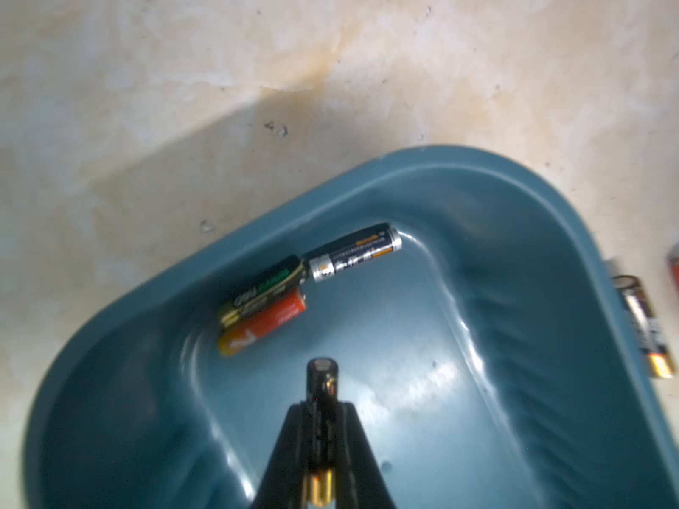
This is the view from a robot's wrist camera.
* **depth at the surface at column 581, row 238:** 8.2cm
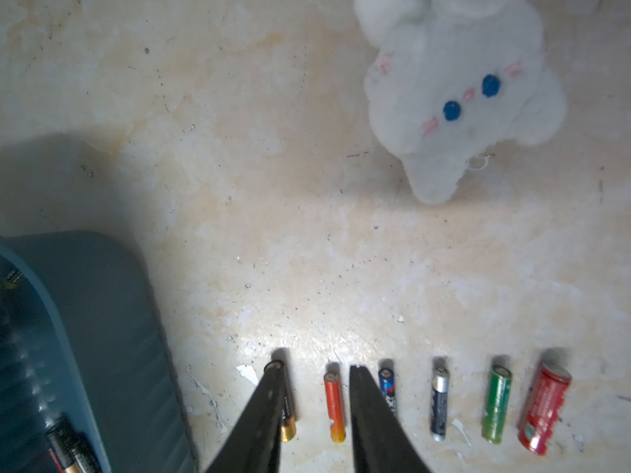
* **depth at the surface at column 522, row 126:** 11.1cm
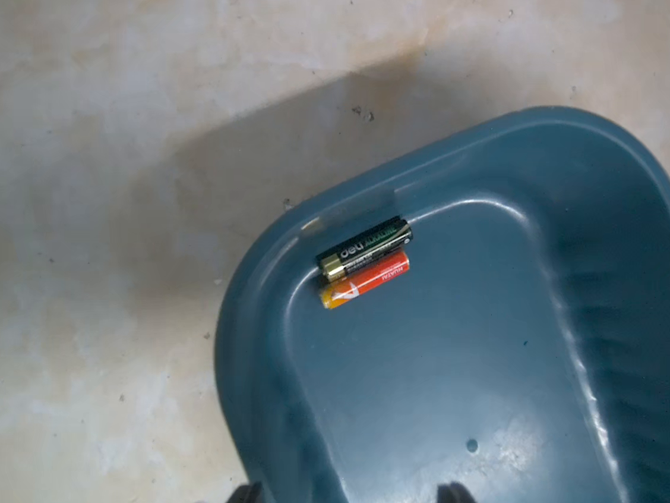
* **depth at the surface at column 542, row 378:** 18.8cm
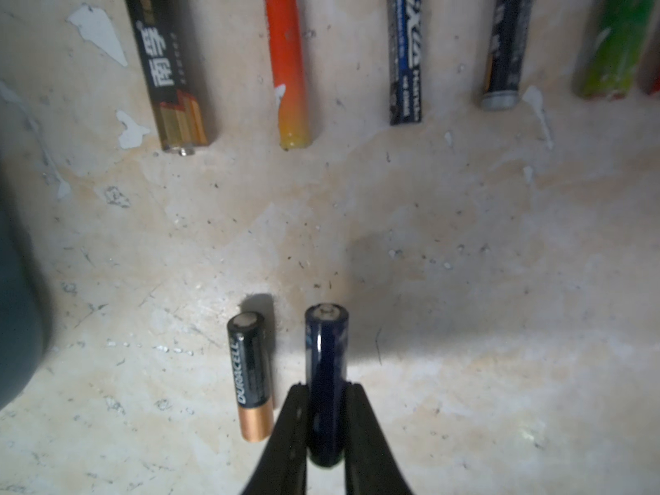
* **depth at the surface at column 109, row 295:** 10.8cm
